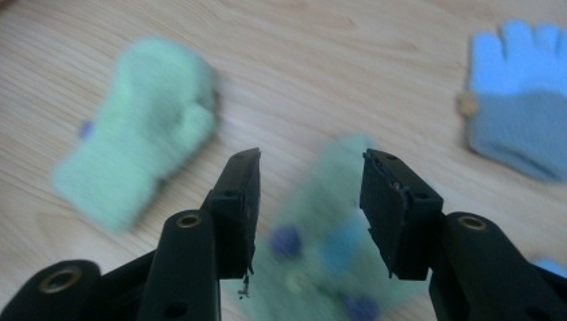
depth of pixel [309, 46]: 21cm
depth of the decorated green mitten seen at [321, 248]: 14cm
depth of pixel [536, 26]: 21cm
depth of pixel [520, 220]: 16cm
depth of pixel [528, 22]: 22cm
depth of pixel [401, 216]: 7cm
